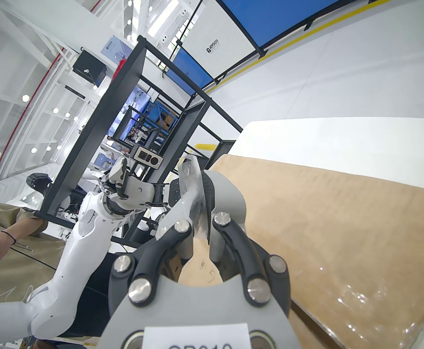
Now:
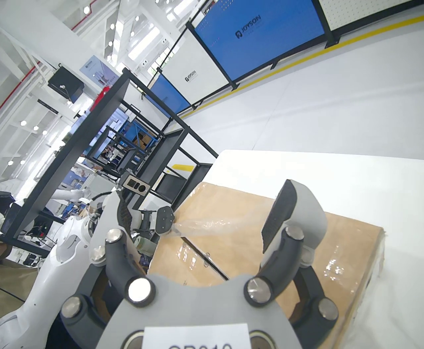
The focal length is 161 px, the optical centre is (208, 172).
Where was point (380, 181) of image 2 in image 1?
out of view
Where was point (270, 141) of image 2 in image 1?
[302, 114]
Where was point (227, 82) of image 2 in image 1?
[253, 49]
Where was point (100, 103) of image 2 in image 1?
[117, 77]
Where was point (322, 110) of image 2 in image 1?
[366, 74]
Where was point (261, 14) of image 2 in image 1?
out of view
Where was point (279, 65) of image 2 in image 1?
[314, 25]
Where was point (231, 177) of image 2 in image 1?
[257, 151]
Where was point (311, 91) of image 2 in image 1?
[353, 52]
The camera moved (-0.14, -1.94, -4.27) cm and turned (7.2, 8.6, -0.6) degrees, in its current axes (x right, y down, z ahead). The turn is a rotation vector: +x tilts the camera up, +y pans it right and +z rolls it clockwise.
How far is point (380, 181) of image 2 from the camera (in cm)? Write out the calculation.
In image 1: out of view, so can't triangulate
Estimated depth ≈ 26.9 cm
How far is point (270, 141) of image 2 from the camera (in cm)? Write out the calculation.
In image 1: (302, 114)
Lens distortion: small
Corrected for the turn = (302, 114) rotated by (-7.2, -8.6, 0.6) degrees = (270, 140)
Parallax in y = 140 - 141 = -1 px, too small to triangulate
Estimated depth ≈ 147.9 cm
